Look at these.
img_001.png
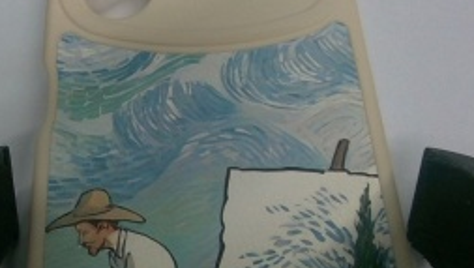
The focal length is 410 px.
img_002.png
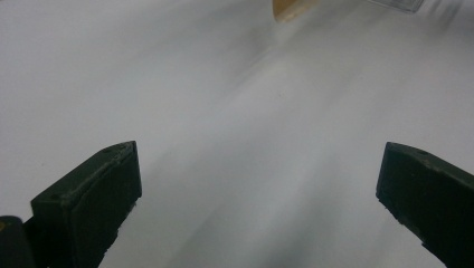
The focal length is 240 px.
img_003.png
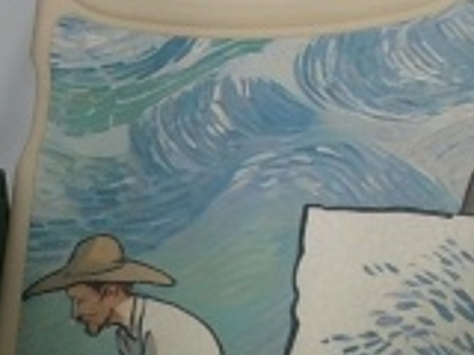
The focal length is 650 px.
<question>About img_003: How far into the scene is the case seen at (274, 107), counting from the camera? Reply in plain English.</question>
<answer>Looks like 3.5 in.</answer>
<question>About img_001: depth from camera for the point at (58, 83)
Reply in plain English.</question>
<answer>Approximately 3.7 in.</answer>
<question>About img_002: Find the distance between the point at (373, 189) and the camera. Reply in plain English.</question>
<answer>5.8 in, roughly.</answer>
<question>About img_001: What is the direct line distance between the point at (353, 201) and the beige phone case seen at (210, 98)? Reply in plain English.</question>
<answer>Close to 1.5 in.</answer>
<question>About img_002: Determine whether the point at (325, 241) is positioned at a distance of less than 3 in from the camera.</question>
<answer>nope</answer>
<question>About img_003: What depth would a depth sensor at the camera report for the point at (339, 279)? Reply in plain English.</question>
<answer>Around 3.2 in.</answer>
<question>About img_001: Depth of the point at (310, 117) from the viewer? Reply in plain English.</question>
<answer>It's 3.9 in away.</answer>
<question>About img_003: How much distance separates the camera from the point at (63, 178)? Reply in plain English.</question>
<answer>Somewhere near 3.4 in.</answer>
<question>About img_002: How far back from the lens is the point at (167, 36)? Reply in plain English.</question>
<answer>9.4 in, roughly.</answer>
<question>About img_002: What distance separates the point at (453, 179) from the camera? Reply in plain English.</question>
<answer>2.5 in, roughly.</answer>
